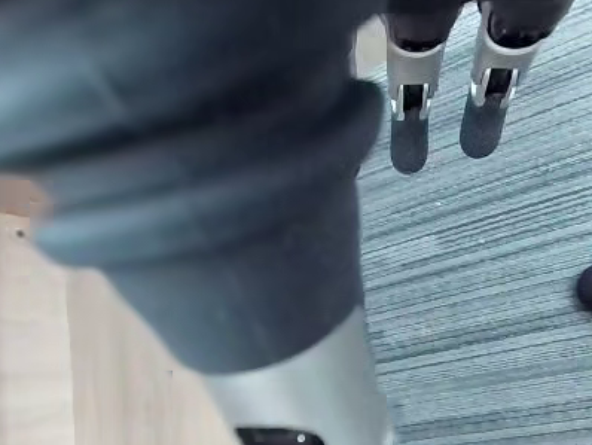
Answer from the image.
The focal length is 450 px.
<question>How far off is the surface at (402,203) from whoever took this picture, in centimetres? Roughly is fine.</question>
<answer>approximately 64 centimetres</answer>
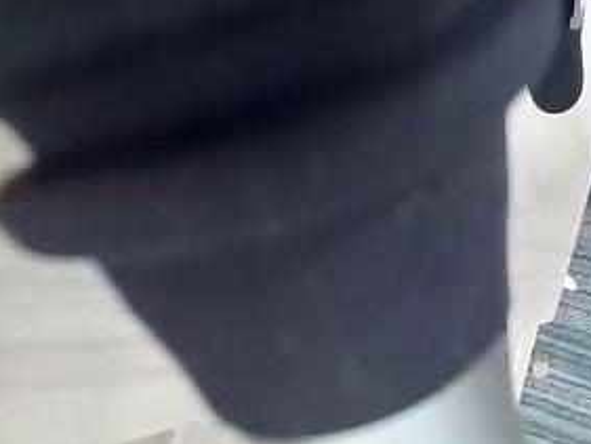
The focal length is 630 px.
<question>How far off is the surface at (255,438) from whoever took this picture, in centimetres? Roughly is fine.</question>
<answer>approximately 7 centimetres</answer>
